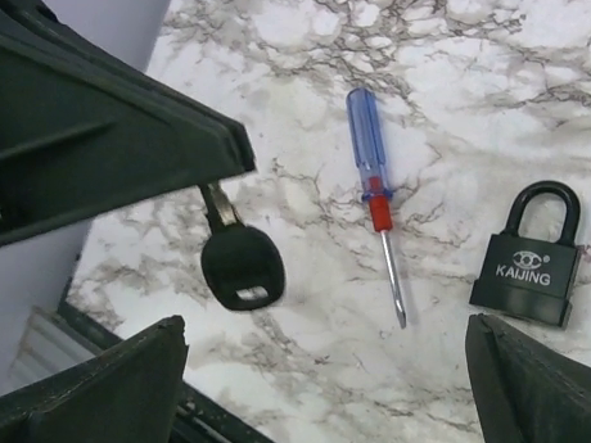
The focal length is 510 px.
Q1. If the camera panned right, would the padlock's distance from the centre of the view grow?
A) no
B) yes
A1. A

Q2. Of the two sideways gaps around the black shackle, is the gap to the left border the larger one?
A) no
B) yes
A2. B

Q3. If a zoomed-in crop is centered on the padlock and I want it on the key near (243, 267) instead, which way do I slide the crop, right or left?
A) right
B) left
A3. B

Q4. In a left-right mirrored copy of the photo, which side of the black shackle is the key near (243, 267) on, left or right?
A) right
B) left
A4. A

Q5. Moving straight at a fixed speed, which of the key near (243, 267) or the padlock would take the camera fewer seconds to touch?
A) the key
B) the padlock
A5. A

